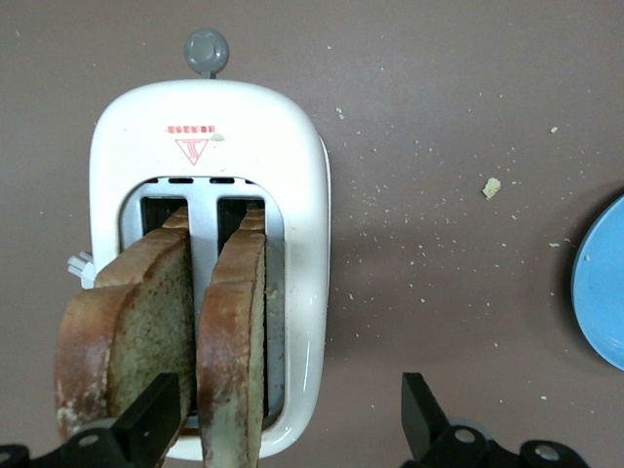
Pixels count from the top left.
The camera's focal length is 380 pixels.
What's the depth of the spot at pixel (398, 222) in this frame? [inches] 14.1
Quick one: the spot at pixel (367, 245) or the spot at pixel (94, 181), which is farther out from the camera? spot at pixel (367, 245)
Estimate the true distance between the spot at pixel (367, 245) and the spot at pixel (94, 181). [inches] 9.3
